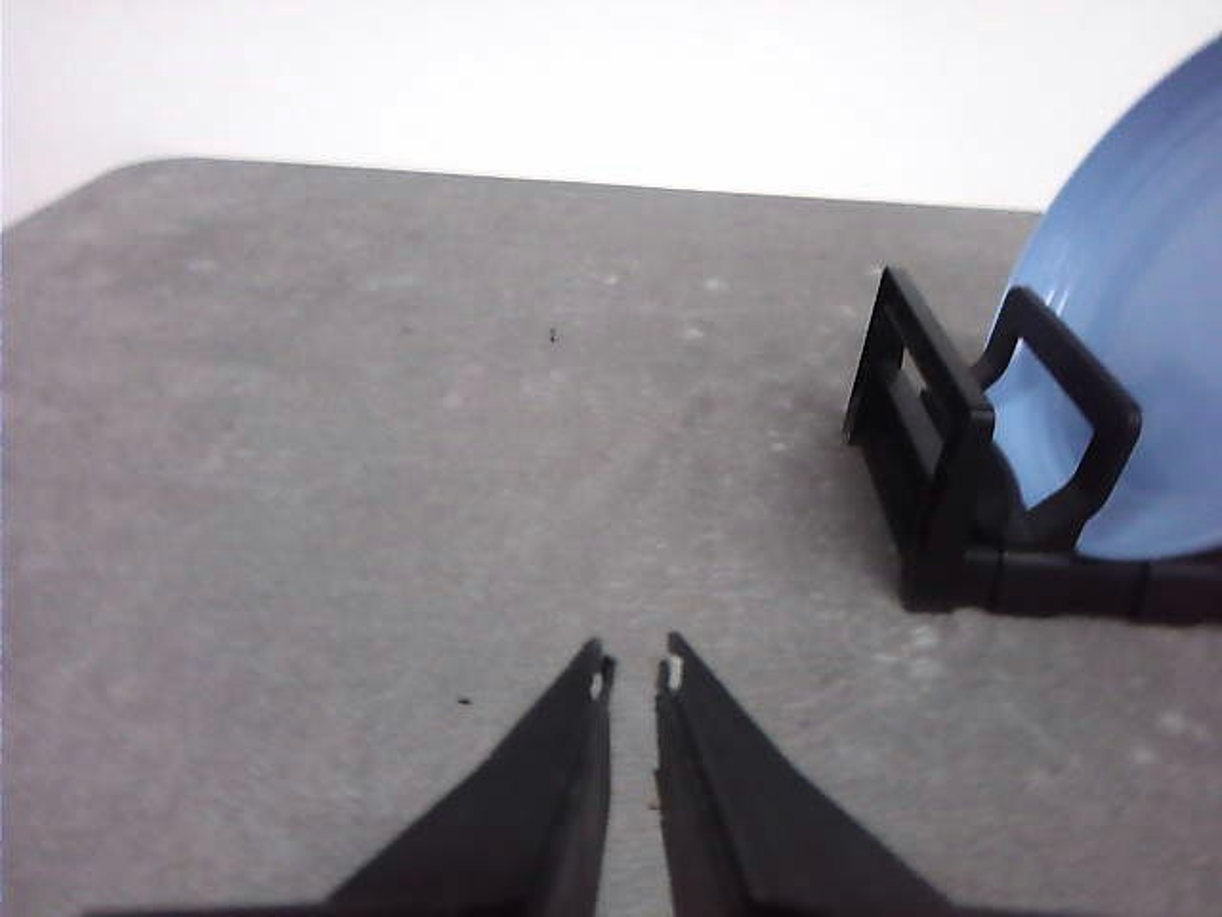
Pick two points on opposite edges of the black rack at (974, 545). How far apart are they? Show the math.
Actual size ≈ 11.9 cm
Opposite edges: (1028, 613), (1043, 304)
Size in the image = √((1043 − 1028)² + (613 − 304)²) = 309 px
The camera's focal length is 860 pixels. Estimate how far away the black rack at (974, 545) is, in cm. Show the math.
Depth = focal length × actual size ÷ size in the image = 860 × 11.9 ÷ 309 = 33.1 cm
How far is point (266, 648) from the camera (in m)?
0.270
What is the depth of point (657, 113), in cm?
67.7
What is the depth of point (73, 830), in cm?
21.6
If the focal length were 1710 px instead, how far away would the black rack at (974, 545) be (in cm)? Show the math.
Depth = focal length × actual size ÷ size in the image = 1710 × 11.9 ÷ 309 = 65.9 cm
